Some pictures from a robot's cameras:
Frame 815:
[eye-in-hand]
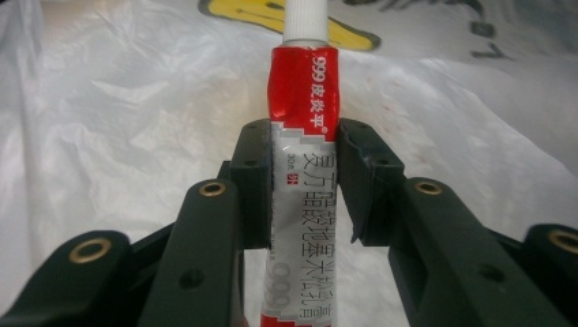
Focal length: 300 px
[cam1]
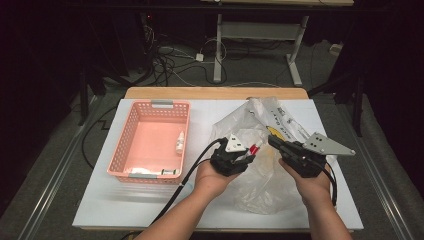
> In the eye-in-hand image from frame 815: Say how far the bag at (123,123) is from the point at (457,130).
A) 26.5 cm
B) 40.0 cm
A
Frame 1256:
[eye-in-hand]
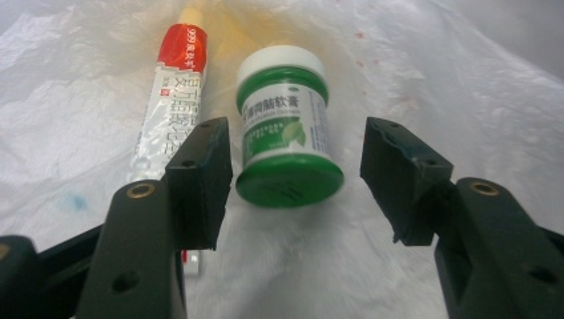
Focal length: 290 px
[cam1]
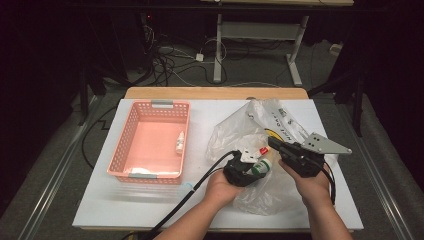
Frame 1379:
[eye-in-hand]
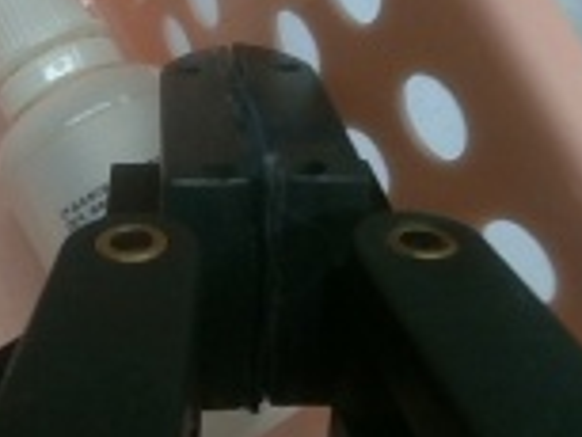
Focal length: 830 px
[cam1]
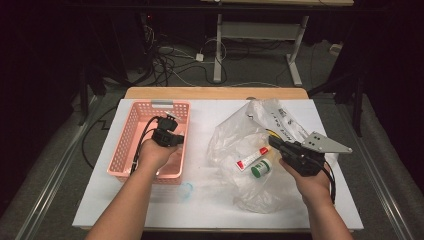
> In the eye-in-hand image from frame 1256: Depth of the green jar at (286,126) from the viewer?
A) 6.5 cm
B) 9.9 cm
B
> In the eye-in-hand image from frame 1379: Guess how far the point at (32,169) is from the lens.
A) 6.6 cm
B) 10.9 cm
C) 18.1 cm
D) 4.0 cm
B
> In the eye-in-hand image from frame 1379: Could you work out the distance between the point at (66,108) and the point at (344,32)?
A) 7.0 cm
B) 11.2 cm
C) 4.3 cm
C
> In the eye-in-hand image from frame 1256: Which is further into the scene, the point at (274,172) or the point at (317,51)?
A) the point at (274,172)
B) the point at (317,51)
B
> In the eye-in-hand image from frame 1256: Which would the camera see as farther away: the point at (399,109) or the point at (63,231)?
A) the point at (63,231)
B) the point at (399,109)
B
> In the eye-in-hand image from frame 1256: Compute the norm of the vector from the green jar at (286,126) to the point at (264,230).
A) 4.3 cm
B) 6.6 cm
A
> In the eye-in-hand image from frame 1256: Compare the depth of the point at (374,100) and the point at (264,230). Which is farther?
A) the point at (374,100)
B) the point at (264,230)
A
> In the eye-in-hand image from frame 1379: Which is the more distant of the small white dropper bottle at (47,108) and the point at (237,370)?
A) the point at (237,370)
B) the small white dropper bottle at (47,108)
B
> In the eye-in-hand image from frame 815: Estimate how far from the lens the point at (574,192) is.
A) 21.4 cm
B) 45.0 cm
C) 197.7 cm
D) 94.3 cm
A
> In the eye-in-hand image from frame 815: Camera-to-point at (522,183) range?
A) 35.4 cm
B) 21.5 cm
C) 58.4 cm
B
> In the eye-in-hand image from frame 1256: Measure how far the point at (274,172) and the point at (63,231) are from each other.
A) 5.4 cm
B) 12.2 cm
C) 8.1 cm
C
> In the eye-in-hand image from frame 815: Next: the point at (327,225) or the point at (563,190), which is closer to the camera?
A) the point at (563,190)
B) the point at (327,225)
B
